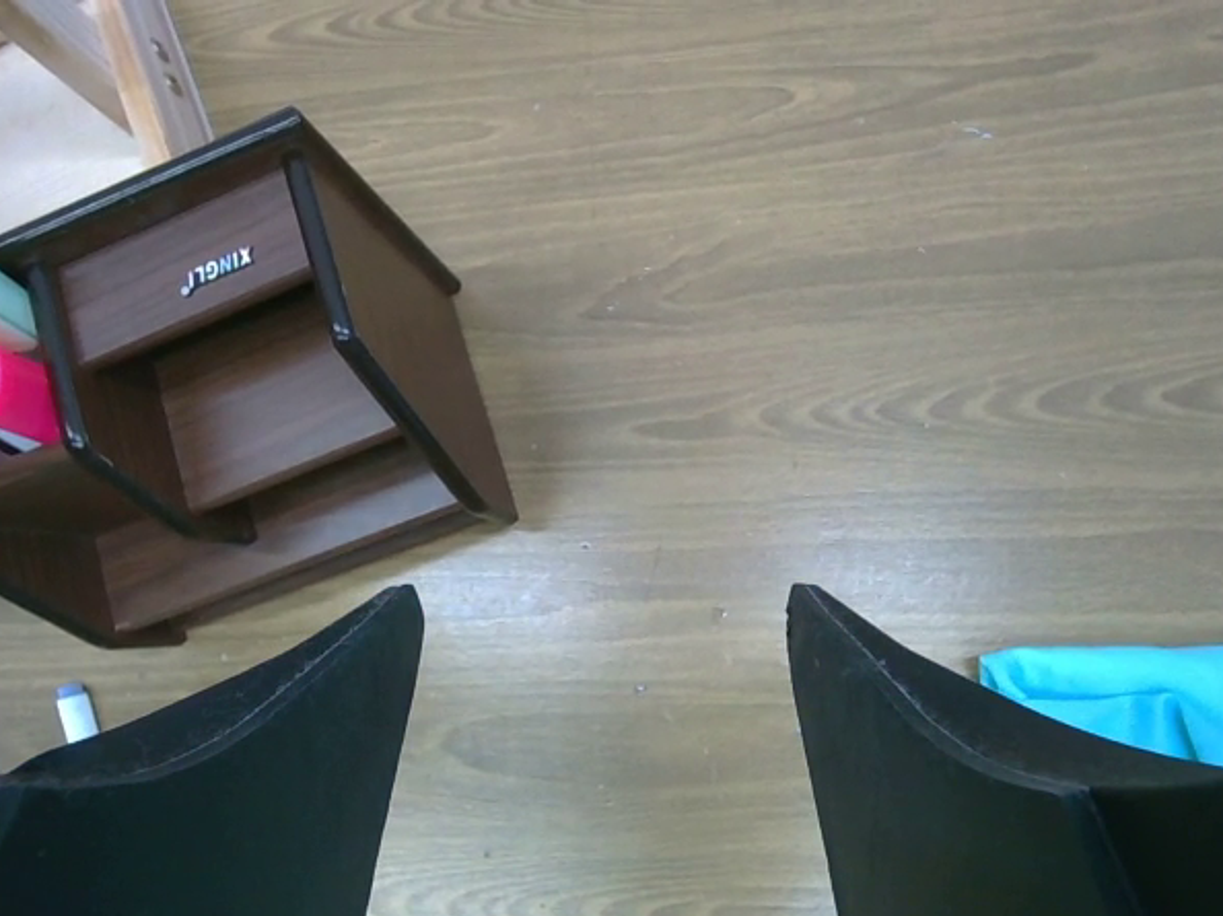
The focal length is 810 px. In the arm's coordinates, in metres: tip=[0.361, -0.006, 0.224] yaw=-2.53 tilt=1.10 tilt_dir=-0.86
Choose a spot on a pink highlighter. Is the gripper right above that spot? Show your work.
Pink highlighter: pixel (7, 381)
Where the gripper would land: (708, 647)
Offset right in the image ~ -0.208 m
Offset up in the image ~ 0.080 m
Image right, in the arm's axes = (cos(yaw), sin(yaw)) = (cos(-2.53), sin(-2.53)) = (-0.819, -0.574)
Image up, in the arm's axes = (-sin(yaw), cos(yaw)) = (0.574, -0.819)
Move = offset right * image right + offset up * image up = -0.208 * (-0.819, -0.574) + 0.080 * (0.574, -0.819) = (0.216, 0.054) m
New position = tip + move = (0.361, -0.006) + (0.216, 0.054) = (0.577, 0.048) m
Length of the move = sqrt(0.216**2 + 0.054**2) = 0.223 m
Lined up (within 0.02 m)? 0.223 >= 0.02, so no
